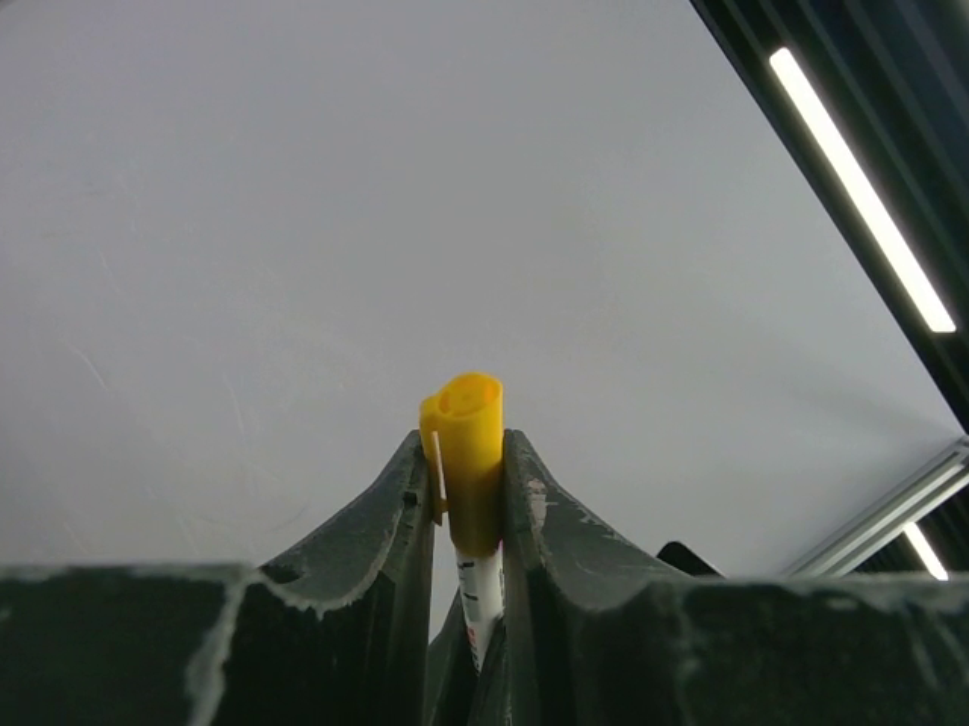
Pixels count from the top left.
(1) Measure how far the yellow cap is from the gripper's fingertips.
Solution: Around 31 mm.
